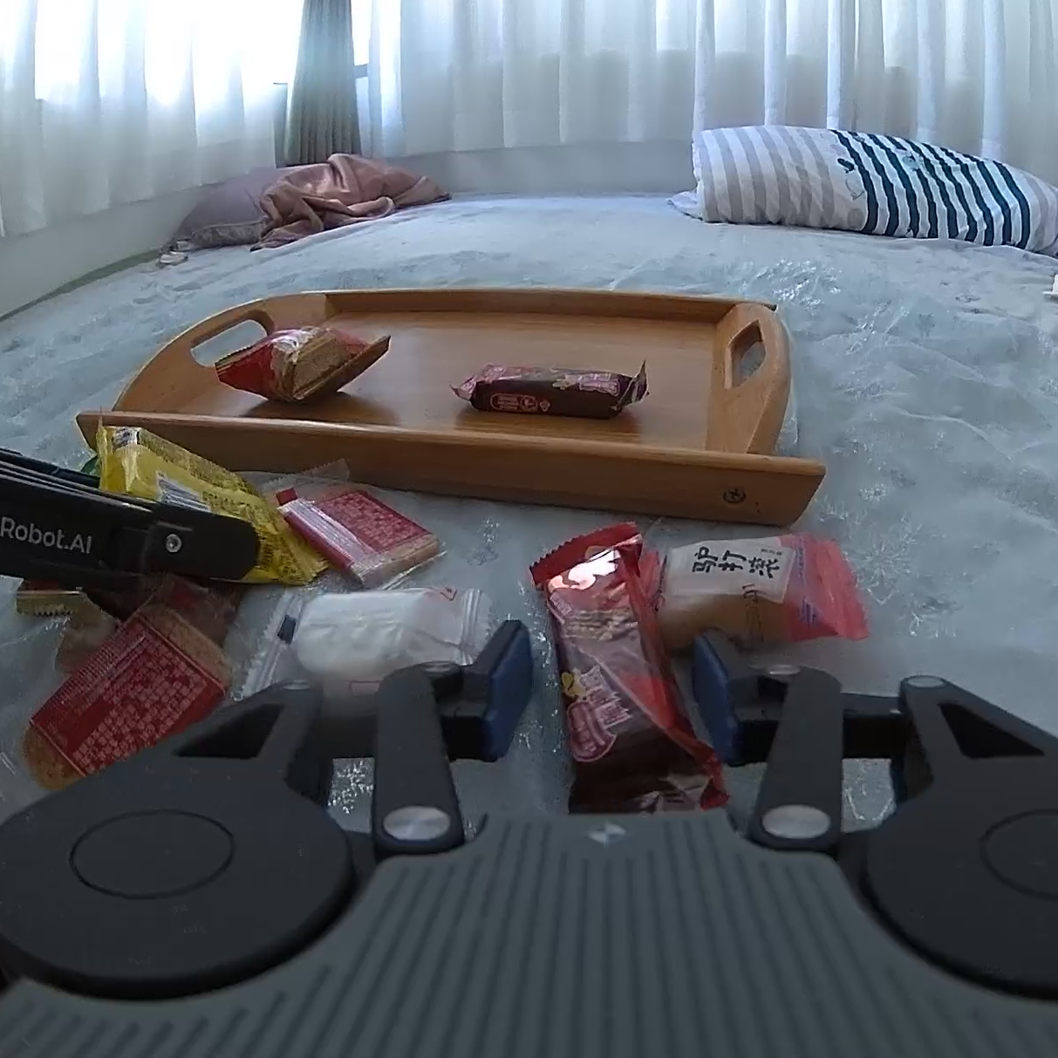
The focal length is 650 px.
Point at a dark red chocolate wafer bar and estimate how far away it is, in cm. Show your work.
Location: (536, 390)
Edge pixels: (456, 393), (646, 389)
Apparent size = sqrt((646 - 456)**2 + (393 - 389)**2) = 190 px
Actual size ~ 8.9 cm
Distance = focal length * actual size / apparent size = 650 * 8.9 / 190 = 30.4 cm
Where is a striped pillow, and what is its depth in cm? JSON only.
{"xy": [759, 174], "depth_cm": 108.6}
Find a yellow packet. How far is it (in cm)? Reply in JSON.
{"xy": [144, 465], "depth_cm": 17.0}
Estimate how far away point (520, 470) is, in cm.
23.6
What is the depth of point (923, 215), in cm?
108.0
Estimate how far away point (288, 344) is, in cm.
29.7
